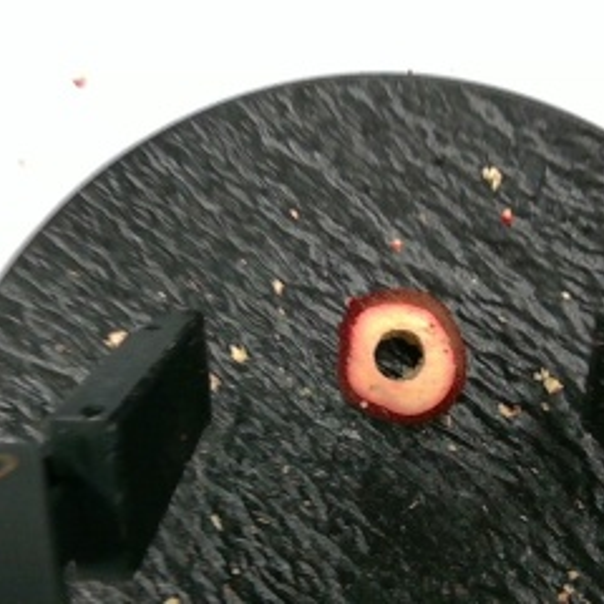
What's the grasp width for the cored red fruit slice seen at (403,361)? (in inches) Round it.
1 inch
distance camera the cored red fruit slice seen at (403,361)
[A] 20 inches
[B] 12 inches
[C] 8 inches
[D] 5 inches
[D]
